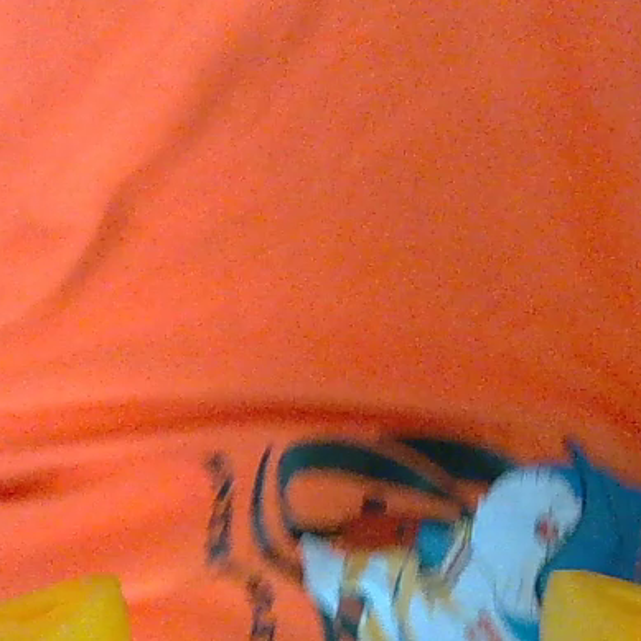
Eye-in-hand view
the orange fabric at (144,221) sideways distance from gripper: 3.5 centimetres to the left
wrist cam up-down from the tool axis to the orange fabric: 4.3 centimetres up
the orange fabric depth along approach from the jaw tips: 5.2 centimetres
